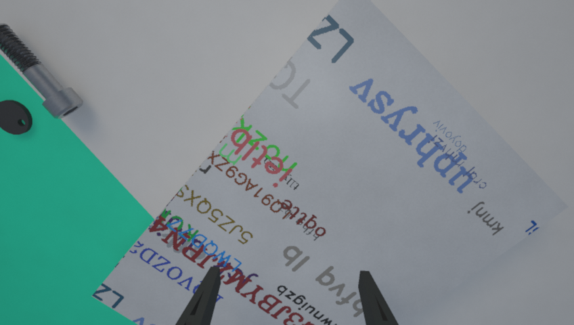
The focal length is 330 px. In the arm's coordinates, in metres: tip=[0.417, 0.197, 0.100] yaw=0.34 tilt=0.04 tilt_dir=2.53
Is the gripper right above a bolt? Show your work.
Bolt: pixel (38, 76)
Where the gripper would land: (291, 246)
Offset right in the picture: about -0.122 m
Offset up in the picture: about 0.081 m
Picture right, in the arm's axes = (cos(yaw), sin(yaw)) = (cos(0.34), sin(0.34)) = (0.943, 0.333)
Picture up, in the arm's axes = (-sin(yaw), cos(yaw)) = (-0.333, 0.943)
Move = offset right * picture right + offset up * picture up = -0.122 * (0.943, 0.333) + 0.081 * (-0.333, 0.943) = (-0.142, 0.036) m
Goal = tip + move = (0.417, 0.197) + (-0.142, 0.036) = (0.275, 0.233) m
Distance to move = sqrt((-0.142)^2 + 0.036^2) = 0.146 m
Lined up (within 0.02 m)? 0.146 >= 0.02, so no
